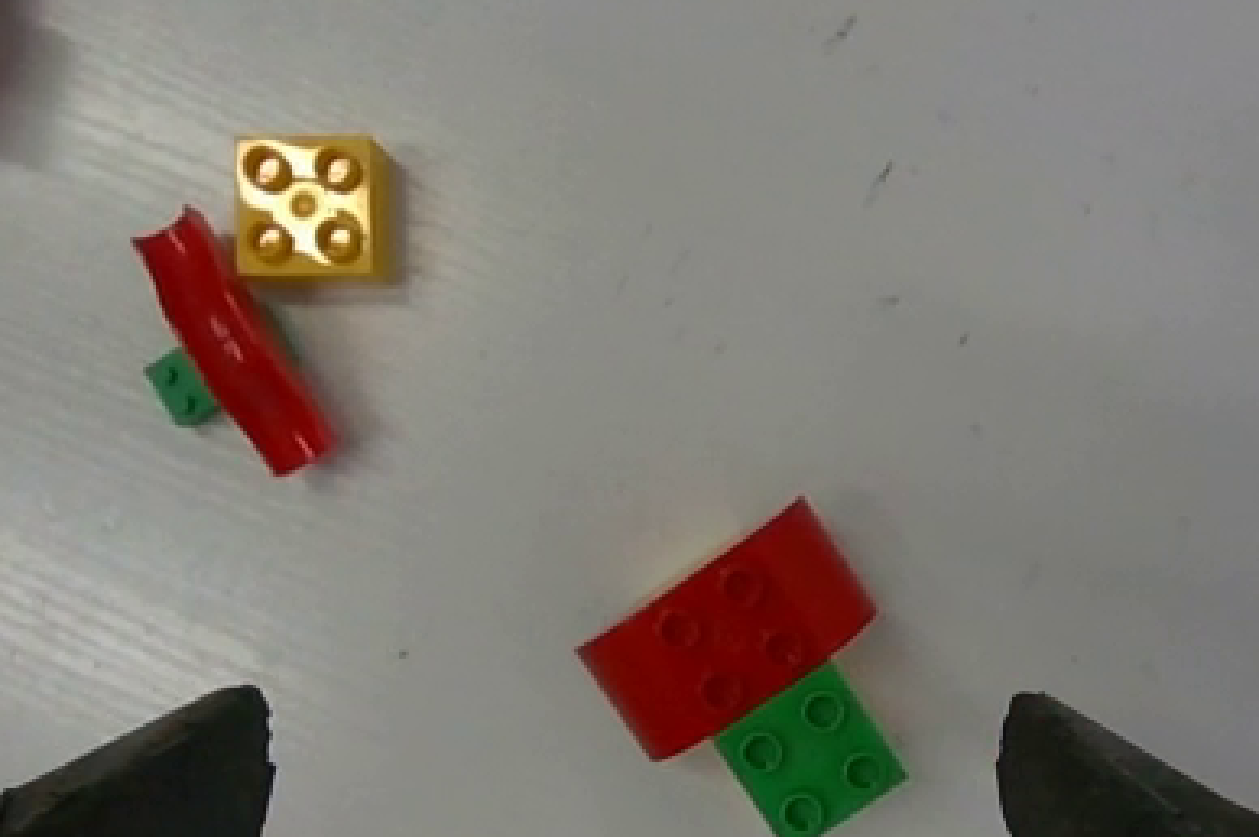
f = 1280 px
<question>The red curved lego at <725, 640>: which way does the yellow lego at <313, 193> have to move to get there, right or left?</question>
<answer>Right.</answer>
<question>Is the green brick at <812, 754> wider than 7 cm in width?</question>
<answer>No.</answer>
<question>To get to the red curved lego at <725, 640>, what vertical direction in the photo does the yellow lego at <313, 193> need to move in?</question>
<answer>Down.</answer>
